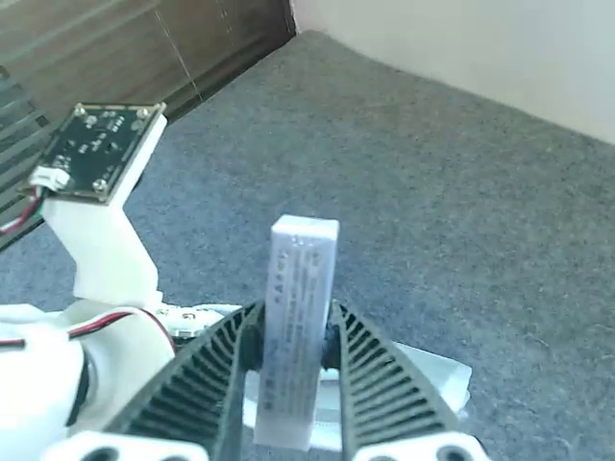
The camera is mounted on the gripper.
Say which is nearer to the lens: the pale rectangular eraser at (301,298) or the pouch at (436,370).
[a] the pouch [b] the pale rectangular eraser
[b]
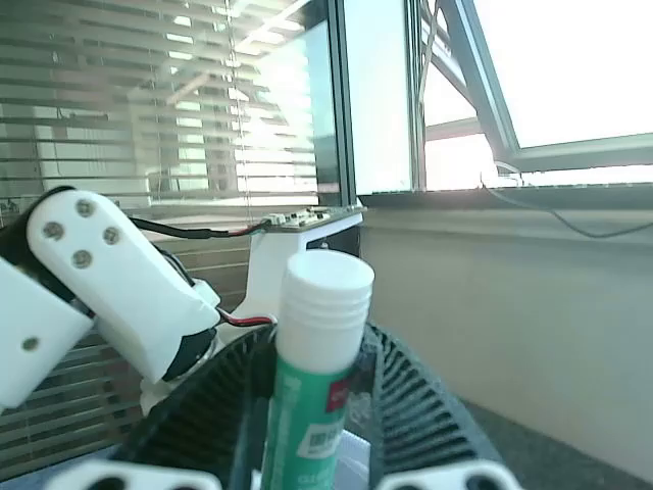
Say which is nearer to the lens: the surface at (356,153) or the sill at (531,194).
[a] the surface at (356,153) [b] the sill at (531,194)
[b]
